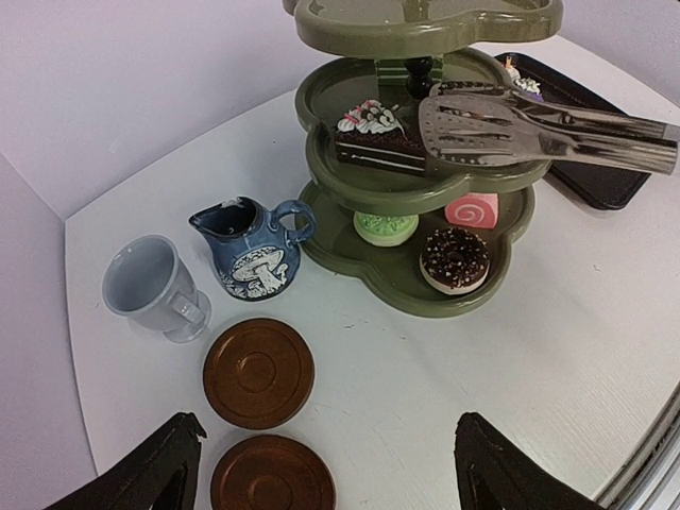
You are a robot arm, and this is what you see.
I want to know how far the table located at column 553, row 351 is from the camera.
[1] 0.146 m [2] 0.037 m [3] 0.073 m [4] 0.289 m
4
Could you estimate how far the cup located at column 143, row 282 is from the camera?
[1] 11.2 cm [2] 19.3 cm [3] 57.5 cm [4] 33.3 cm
4
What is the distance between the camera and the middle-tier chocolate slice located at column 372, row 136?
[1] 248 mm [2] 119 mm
1
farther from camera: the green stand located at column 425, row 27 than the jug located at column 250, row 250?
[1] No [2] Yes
1
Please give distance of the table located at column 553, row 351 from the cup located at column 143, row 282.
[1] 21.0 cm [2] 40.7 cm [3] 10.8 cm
2
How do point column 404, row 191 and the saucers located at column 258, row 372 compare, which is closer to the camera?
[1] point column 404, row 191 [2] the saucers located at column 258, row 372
1
